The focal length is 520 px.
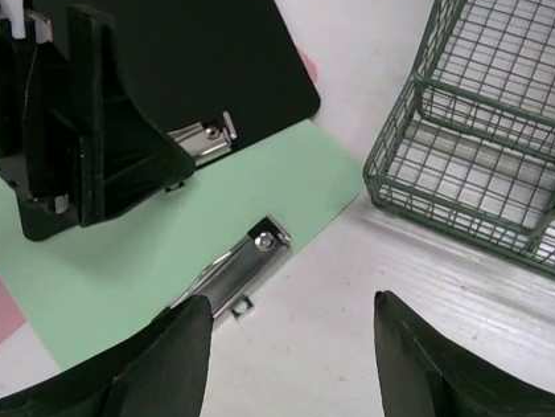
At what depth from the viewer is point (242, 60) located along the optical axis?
14.38 inches

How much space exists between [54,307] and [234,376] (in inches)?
5.06

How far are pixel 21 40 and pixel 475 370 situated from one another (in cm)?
21.8

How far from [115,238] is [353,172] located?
15.9 cm

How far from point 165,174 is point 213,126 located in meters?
0.058

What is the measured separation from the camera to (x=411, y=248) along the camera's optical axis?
0.297 metres

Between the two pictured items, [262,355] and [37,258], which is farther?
[37,258]

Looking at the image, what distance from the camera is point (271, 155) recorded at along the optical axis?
33.7cm

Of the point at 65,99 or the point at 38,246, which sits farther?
the point at 38,246

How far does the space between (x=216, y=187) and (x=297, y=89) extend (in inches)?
3.29

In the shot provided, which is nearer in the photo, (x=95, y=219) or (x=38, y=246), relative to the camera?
(x=95, y=219)

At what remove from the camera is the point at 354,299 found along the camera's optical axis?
29.6 cm

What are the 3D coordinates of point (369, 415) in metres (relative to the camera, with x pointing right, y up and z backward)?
(0.050, -0.111, -0.273)

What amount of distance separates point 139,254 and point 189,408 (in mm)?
229

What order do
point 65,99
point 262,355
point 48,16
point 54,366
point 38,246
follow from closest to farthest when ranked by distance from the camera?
point 65,99 < point 262,355 < point 54,366 < point 38,246 < point 48,16

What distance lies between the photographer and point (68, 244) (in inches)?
13.84

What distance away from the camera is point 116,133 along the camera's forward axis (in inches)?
10.56

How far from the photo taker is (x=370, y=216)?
0.310 m

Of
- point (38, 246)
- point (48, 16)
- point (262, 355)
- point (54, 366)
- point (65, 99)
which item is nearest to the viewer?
point (65, 99)

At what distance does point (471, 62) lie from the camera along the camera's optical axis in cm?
32.6

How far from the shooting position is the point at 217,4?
38.7cm

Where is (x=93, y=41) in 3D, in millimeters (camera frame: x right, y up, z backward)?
(-76, 69, -224)

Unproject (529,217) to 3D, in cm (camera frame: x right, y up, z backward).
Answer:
(14.3, -0.5, -28.7)
